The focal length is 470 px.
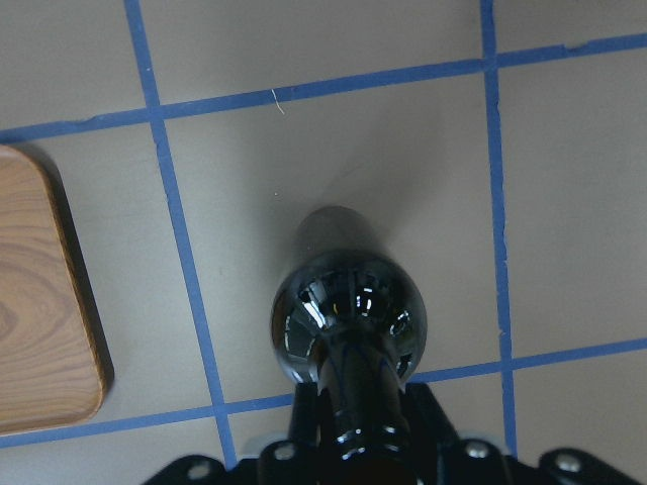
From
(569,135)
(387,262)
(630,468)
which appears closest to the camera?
(387,262)

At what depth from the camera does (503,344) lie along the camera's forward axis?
15.13 inches

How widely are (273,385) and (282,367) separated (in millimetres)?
182

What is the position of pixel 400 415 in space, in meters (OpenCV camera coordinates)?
(0.022, 0.052, 0.139)

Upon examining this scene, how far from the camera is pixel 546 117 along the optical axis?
34.4cm

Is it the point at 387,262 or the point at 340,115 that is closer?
the point at 387,262

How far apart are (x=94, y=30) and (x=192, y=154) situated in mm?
103

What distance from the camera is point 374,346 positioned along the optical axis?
0.178 meters

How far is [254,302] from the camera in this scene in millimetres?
368

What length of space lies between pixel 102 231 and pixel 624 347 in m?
0.429

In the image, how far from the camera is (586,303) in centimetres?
37.9

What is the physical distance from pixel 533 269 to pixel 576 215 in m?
0.052

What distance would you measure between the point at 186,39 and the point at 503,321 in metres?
0.321

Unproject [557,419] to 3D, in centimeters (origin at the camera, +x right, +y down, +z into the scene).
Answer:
(19.8, 15.4, 40.3)

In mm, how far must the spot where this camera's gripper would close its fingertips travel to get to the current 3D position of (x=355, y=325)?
40

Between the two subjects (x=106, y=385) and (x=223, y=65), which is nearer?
(x=223, y=65)

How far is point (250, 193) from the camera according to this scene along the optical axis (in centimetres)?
34.8

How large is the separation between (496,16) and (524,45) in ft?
0.094

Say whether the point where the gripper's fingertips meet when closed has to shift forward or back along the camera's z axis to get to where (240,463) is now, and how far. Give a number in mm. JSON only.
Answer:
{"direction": "back", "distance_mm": 42}

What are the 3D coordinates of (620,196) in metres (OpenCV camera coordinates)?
(0.225, -0.035, 0.360)

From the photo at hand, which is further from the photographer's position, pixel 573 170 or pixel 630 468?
pixel 630 468

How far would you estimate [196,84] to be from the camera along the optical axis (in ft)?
1.078

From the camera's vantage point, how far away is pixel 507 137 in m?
0.346

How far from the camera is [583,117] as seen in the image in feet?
1.131

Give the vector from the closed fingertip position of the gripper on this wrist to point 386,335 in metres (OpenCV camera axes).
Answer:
(0.013, -0.019, 0.034)

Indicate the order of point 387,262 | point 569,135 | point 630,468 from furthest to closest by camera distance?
point 630,468 > point 569,135 > point 387,262

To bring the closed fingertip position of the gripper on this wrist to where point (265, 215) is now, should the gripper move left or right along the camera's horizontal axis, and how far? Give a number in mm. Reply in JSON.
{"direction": "left", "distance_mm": 59}
